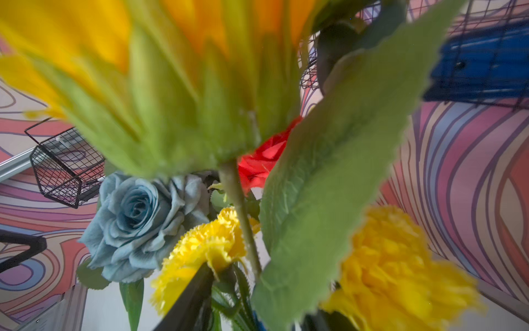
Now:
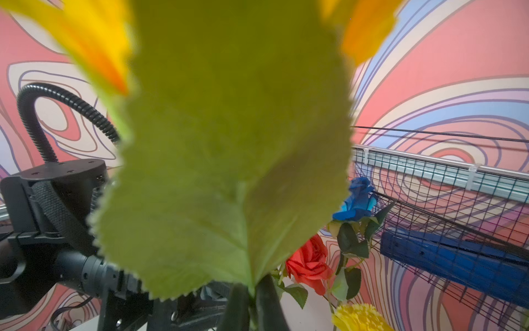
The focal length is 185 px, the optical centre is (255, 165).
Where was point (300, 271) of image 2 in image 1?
[252, 170]
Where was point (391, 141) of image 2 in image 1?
out of view
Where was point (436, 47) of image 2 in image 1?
out of view
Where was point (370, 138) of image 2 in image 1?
out of view
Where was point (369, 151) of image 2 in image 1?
out of view
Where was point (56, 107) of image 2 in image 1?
out of view
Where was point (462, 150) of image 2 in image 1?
out of view
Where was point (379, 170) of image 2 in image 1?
out of view
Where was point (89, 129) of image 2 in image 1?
out of view
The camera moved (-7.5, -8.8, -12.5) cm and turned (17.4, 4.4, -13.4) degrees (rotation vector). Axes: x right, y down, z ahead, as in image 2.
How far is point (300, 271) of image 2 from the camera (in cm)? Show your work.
In image 1: (252, 170)
Lens distortion: small, but non-square pixels can throw off triangulation
Estimated depth: about 24.1 cm
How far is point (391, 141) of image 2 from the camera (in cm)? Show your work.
In image 1: out of view, so can't triangulate
Estimated depth: about 40.0 cm
